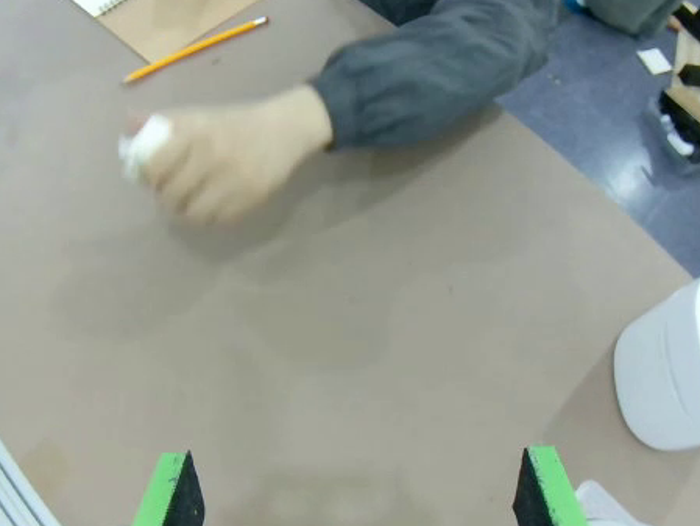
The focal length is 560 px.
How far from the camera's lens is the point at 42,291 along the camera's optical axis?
18.65 inches

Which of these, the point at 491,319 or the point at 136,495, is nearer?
the point at 136,495

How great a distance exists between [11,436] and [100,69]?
1.327ft

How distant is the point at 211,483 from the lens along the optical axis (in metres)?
0.42

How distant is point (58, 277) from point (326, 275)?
0.25 metres

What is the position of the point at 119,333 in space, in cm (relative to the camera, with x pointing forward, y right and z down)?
(46.3, -20.1, 5.9)

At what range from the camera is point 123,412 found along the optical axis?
436mm

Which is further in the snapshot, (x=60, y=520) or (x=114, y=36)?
(x=114, y=36)

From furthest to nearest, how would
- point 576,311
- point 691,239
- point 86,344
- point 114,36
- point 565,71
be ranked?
point 565,71 → point 691,239 → point 114,36 → point 576,311 → point 86,344

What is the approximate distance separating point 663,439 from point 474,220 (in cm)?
26.6

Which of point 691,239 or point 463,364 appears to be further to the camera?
point 691,239

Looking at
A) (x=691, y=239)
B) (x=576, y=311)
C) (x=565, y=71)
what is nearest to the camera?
(x=576, y=311)

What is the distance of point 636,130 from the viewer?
5.659ft

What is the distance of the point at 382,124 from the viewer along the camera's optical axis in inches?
17.92

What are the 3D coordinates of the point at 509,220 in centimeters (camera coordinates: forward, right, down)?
(53.0, 15.2, -4.2)

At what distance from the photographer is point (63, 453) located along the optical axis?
1.371 ft

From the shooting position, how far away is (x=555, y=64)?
5.952 feet

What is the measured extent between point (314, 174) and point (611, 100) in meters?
1.62

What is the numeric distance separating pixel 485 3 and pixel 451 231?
21.8 cm

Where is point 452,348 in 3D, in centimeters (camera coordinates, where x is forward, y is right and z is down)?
(47.6, 8.8, 7.3)

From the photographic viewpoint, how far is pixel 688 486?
43.3 cm

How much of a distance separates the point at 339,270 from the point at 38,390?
0.952 ft

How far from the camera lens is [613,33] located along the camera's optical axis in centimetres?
192.8
